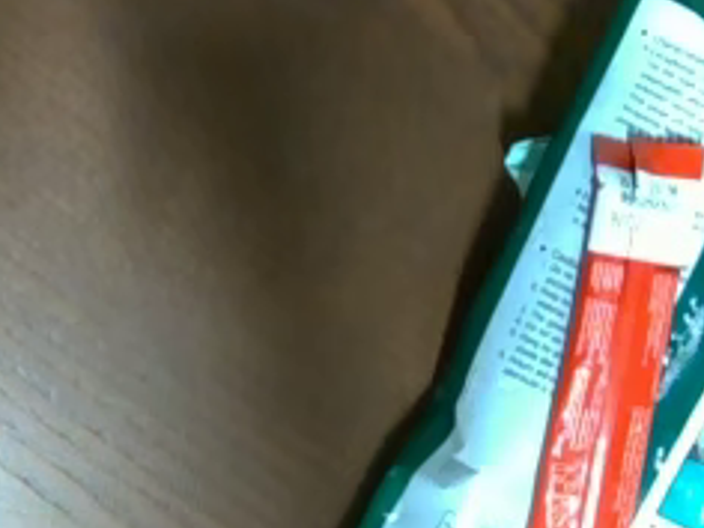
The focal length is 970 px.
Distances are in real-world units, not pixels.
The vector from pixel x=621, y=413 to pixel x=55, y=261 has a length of 16.4 centimeters.
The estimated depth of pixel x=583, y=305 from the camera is 27.3 centimeters.
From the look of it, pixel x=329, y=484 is 29.4 centimeters from the camera.
